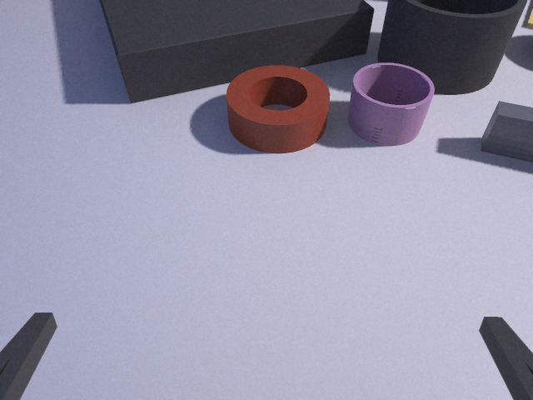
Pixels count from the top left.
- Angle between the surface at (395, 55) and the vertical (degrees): 1°
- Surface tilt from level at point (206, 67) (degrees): 90°
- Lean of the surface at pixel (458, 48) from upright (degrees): 0°
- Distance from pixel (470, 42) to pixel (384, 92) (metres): 0.053 m
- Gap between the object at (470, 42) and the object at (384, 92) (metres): 0.021 m
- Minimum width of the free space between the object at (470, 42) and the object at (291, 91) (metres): 0.059 m
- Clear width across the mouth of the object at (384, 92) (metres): 0.038 m
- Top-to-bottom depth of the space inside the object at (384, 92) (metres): 0.024 m
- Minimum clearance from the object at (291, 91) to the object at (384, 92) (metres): 0.012 m
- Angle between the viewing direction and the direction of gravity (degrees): 42°
